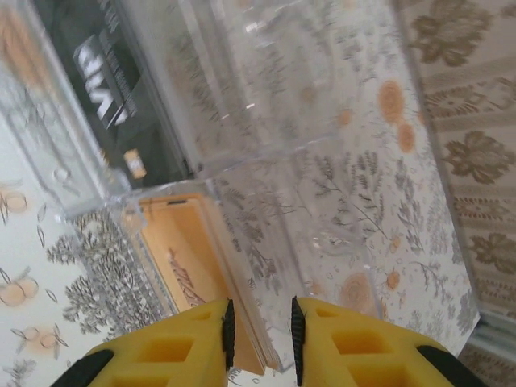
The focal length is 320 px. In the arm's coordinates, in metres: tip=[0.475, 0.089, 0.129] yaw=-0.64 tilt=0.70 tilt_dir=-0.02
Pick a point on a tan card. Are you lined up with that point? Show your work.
Tan card: pixel (181, 258)
Where the gripper would land if it went straight down: (202, 275)
Gap right in the image: about -0.004 m
Gap up in the image: about 0.006 m
Image right, in the arm's axes = (cos(yaw), sin(yaw)) = (cos(-0.64), sin(-0.64)) = (0.802, -0.597)
Image up, in the arm's axes = (-sin(yaw), cos(yaw)) = (0.597, 0.802)
Move = gap right * image right + gap up * image up = -0.004 * (0.802, -0.597) + 0.006 * (0.597, 0.802) = (0.000, 0.007) m
New position = tip + move = (0.475, 0.089) + (0.000, 0.007) = (0.475, 0.096) m
Distance to move = sqrt(0.000^2 + 0.007^2) = 0.007 m
Lined up (within 0.02 m)? 0.007 < 0.02, so yes
